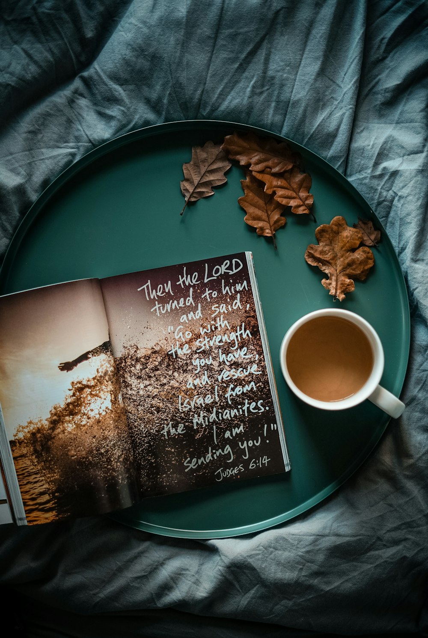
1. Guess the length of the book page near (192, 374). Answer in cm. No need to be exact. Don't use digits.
Twenty centimetres.
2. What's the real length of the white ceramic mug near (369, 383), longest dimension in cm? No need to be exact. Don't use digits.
Twelve centimetres.
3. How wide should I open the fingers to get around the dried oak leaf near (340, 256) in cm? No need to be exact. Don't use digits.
Six centimetres.
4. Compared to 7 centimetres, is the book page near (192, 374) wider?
Yes.
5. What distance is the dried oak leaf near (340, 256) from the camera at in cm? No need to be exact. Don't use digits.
Fifty-five centimetres.
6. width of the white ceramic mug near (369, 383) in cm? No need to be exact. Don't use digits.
Eight centimetres.
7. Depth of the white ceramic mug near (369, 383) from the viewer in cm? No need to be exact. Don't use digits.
Fifty-two centimetres.
